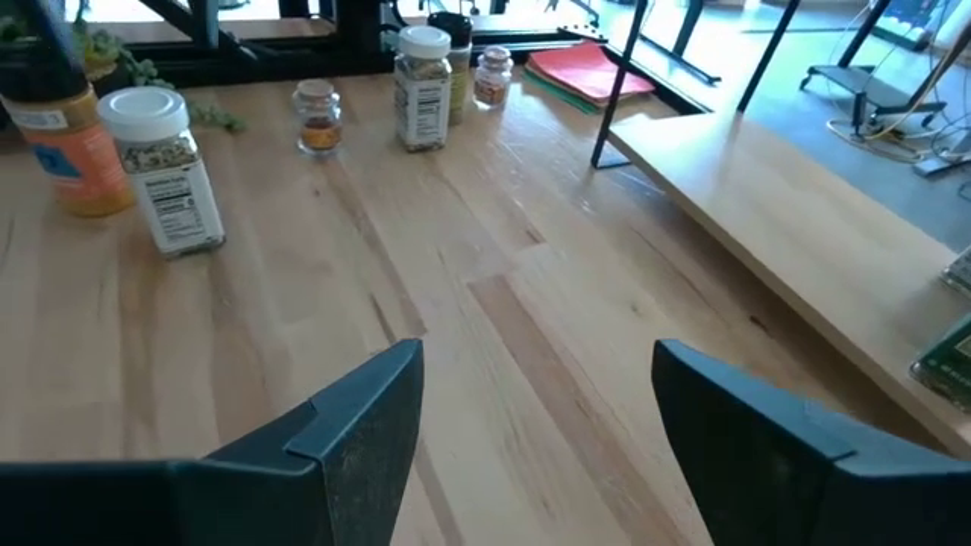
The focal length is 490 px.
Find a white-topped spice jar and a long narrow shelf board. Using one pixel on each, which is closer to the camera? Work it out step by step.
White-topped spice jar: pixel (143, 112), depth ≈ 28.6 cm
Long narrow shelf board: pixel (851, 264), depth ≈ 38.8 cm
Depths: 28.6 < 38.8
Closer to the camera: white-topped spice jar
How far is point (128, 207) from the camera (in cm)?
37.7
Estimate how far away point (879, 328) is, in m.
0.339
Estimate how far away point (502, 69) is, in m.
0.556
